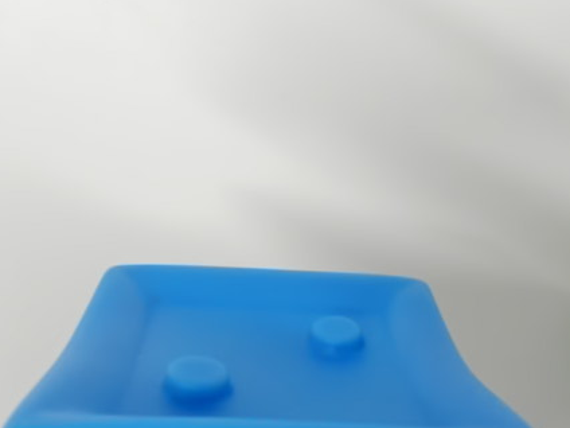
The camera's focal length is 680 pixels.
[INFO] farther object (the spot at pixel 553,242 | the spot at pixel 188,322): spot at pixel 553,242
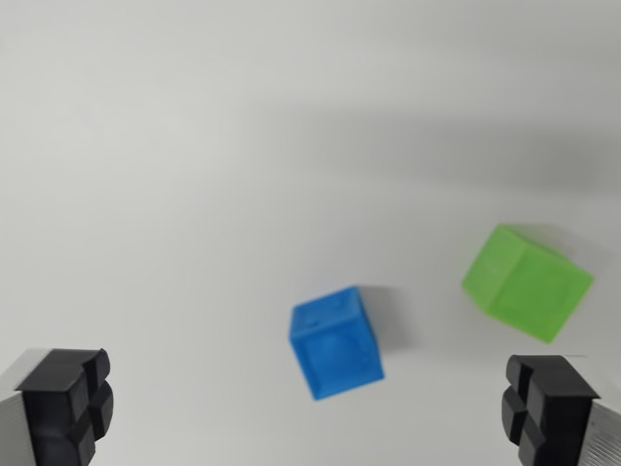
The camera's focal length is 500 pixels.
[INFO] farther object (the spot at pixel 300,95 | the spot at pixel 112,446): spot at pixel 112,446
